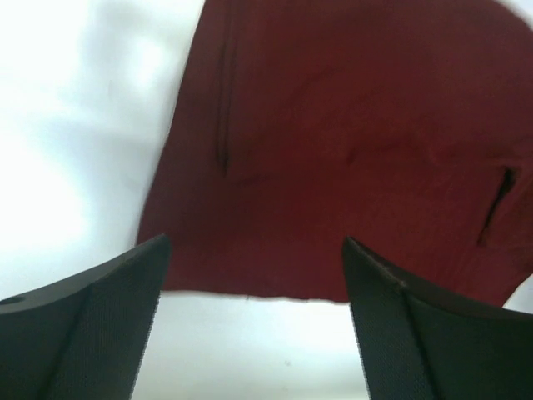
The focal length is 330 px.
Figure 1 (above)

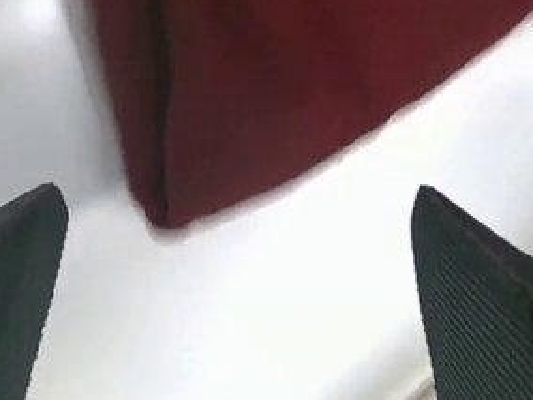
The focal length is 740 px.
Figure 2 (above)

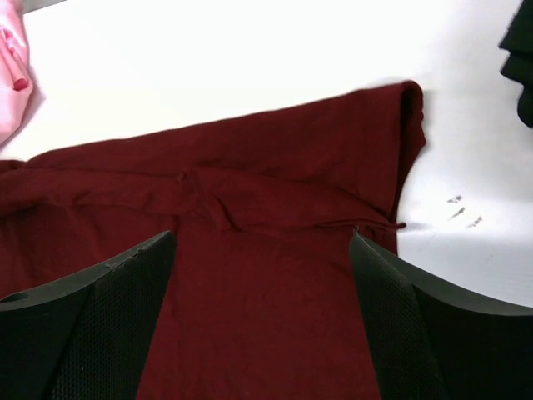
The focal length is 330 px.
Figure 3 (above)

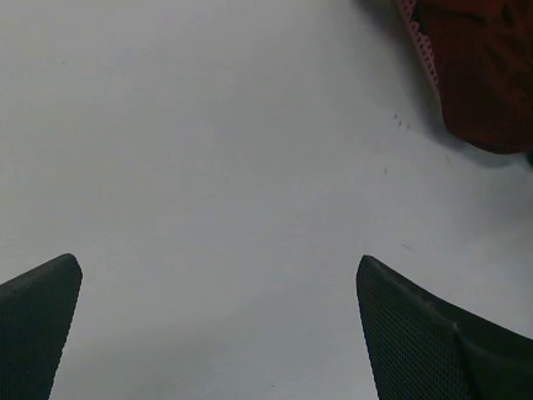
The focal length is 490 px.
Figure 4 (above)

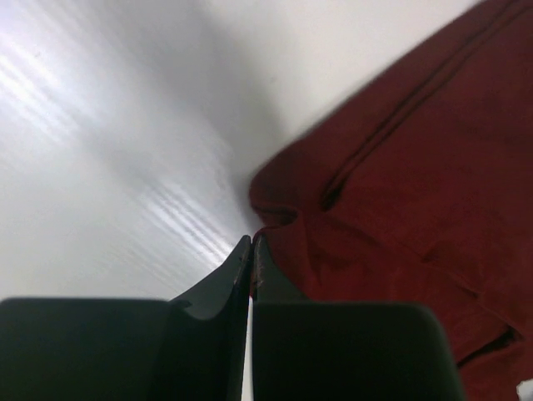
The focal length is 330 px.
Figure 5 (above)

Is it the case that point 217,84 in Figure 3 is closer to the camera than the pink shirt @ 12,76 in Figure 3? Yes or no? yes
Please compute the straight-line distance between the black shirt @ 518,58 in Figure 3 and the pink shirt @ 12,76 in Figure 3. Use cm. 59.5 cm
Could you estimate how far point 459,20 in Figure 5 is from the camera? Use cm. 16.1 cm
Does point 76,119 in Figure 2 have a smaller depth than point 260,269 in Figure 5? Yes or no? no
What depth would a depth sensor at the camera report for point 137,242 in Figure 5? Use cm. 18.6 cm
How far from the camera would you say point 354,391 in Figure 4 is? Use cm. 48.4 cm
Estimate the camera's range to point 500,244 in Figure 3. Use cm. 24.4 cm
